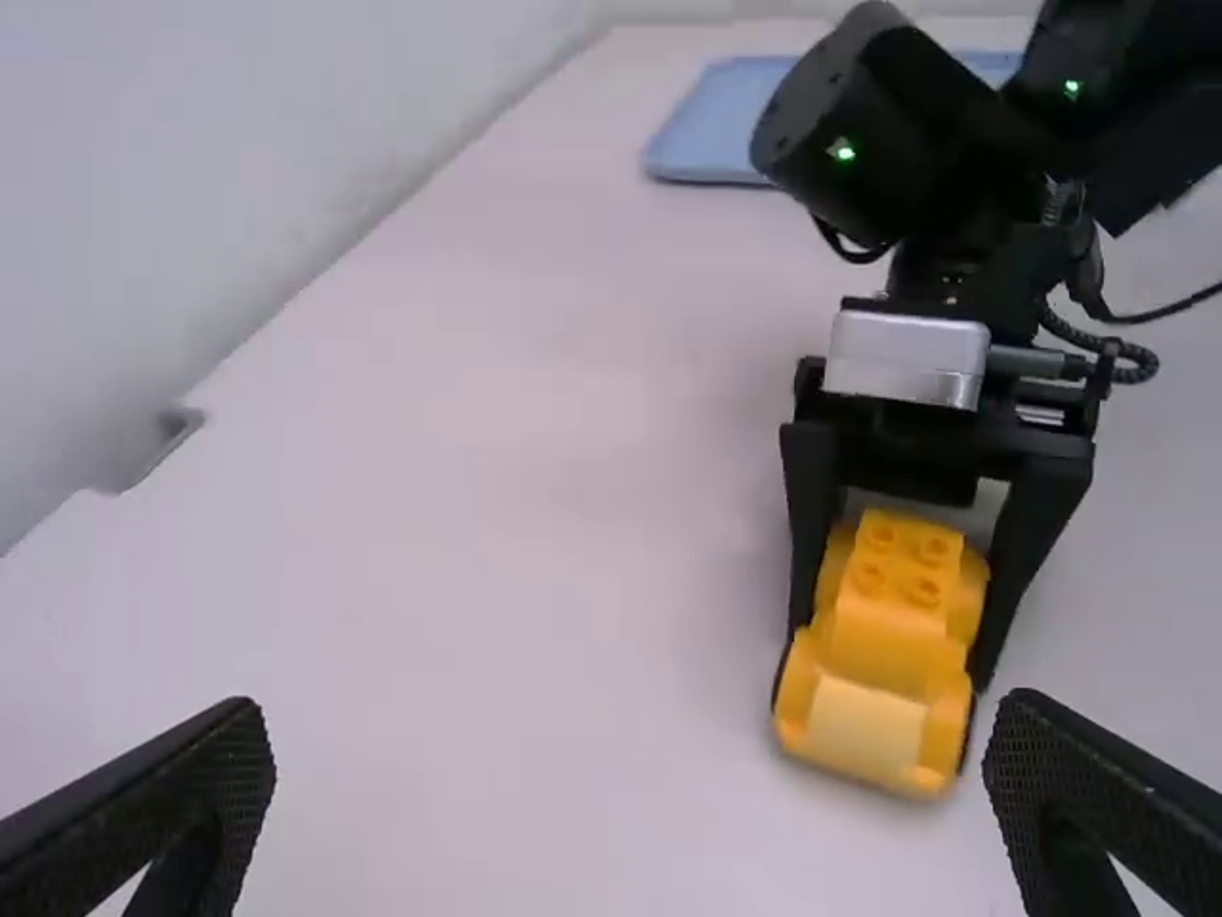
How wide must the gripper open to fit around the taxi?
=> I'd say 5.1 centimeters.
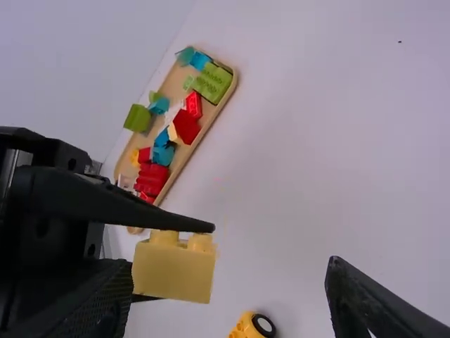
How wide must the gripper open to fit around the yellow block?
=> I'd say 3.3 centimeters.
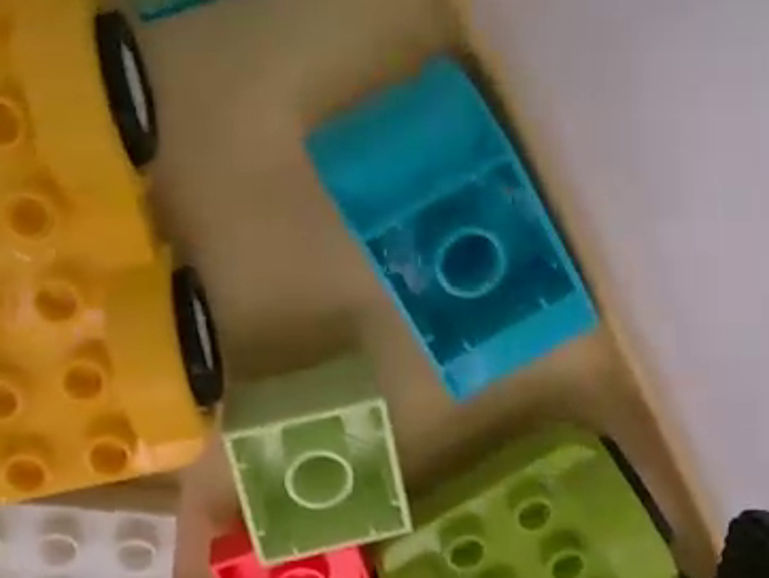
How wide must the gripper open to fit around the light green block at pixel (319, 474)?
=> I'd say 3.2 centimeters.
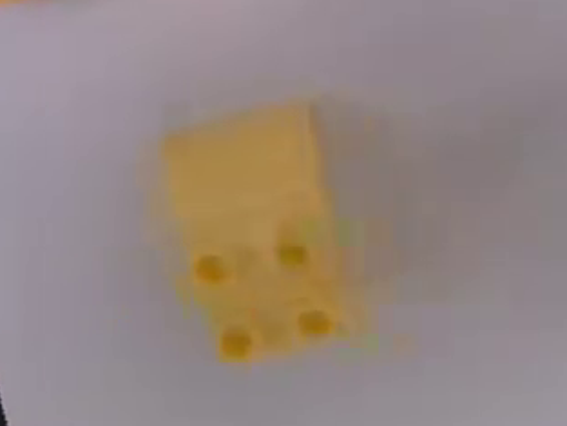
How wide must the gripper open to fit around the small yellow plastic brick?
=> I'd say 3.1 centimeters.
